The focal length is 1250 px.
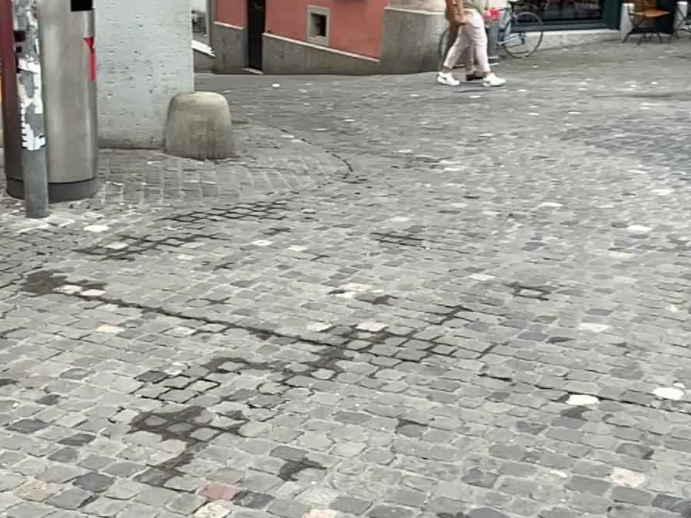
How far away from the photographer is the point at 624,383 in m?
4.05

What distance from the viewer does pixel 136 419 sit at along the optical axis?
12.3 feet

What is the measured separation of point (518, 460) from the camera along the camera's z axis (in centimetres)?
346

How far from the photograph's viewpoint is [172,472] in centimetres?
338
